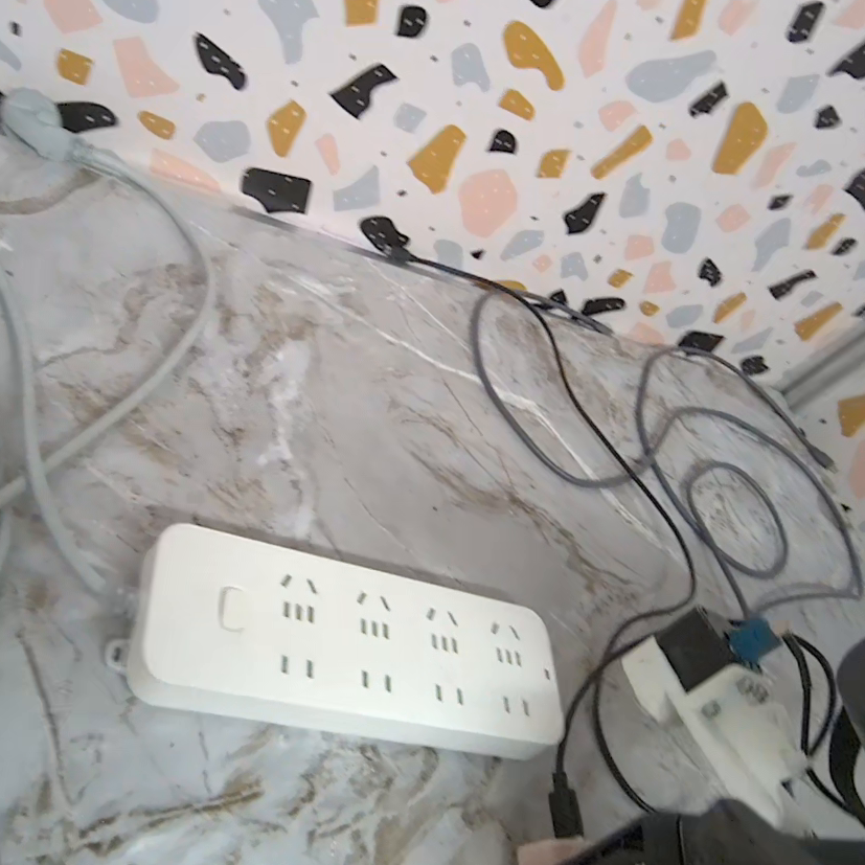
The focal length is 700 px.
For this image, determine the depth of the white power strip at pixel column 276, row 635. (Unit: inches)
13.0 in

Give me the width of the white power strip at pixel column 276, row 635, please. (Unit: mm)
77 mm

